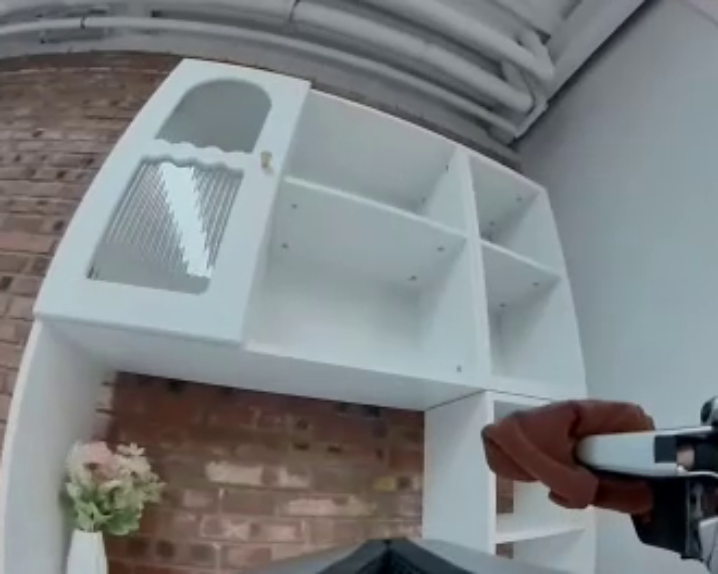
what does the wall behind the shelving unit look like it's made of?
it looks like it's made of bricks.
What's the z-distance of the cloth at column 551, row 448 from the camera?
205 mm.
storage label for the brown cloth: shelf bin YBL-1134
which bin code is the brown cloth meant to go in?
YBL-1134
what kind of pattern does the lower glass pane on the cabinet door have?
it has narrow ribbed lines running along it.
Which is the more distant of the point at column 536, row 412 and the point at column 303, row 101?
The point at column 303, row 101.
Measure the point at column 172, row 455 to the cloth at column 551, row 448, straight line.
688 mm.
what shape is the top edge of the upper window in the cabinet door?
a rounded arch
